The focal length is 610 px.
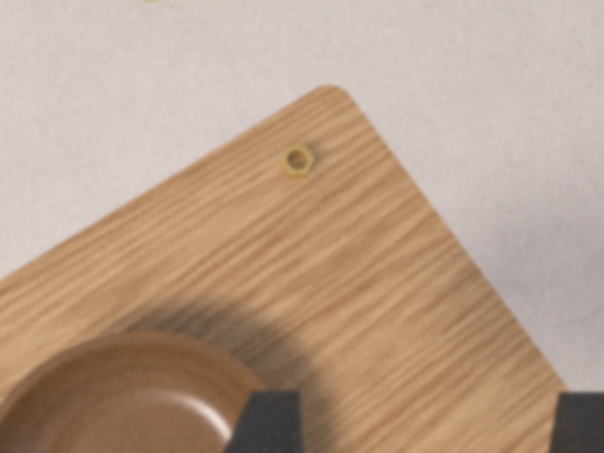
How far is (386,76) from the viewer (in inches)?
8.60

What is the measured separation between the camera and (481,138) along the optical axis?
214 millimetres

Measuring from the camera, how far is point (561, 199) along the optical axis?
0.21m

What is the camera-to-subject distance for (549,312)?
0.650 ft

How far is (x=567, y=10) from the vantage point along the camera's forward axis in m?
0.23

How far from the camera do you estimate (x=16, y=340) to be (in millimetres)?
191

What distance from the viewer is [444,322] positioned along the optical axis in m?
0.20

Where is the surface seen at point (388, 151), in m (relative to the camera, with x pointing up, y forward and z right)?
(0.025, 0.211, 0.030)

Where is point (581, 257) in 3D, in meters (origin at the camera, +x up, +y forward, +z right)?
(-0.011, 0.203, 0.097)

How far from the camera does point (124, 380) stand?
18.2cm
